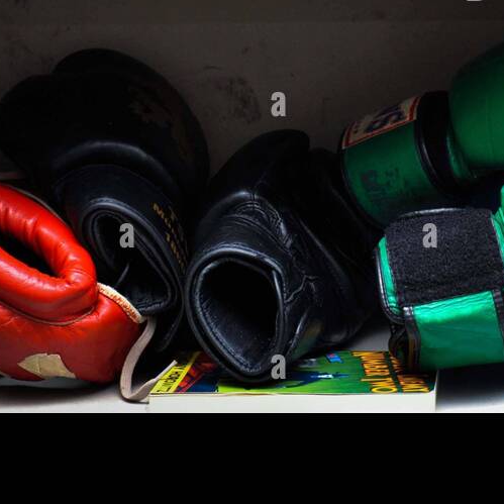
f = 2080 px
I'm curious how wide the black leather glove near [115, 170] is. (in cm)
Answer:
~12.1 centimetres
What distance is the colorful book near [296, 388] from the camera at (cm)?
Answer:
~137.2 centimetres
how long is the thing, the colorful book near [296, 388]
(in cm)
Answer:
~18.7 centimetres
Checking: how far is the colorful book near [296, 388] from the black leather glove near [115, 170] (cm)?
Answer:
~22.3 centimetres
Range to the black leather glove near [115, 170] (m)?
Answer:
~1.485 metres
